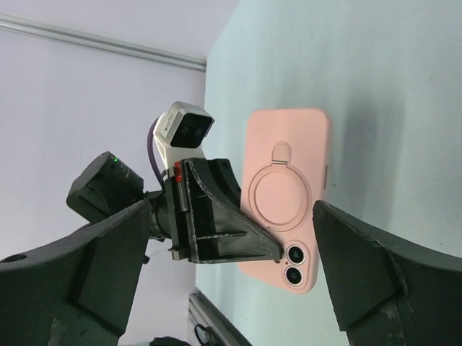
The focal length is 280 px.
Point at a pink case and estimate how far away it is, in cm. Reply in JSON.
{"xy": [287, 140], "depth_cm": 22.6}
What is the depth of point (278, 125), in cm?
23.1
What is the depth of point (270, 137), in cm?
23.6
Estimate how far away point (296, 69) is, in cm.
39.4
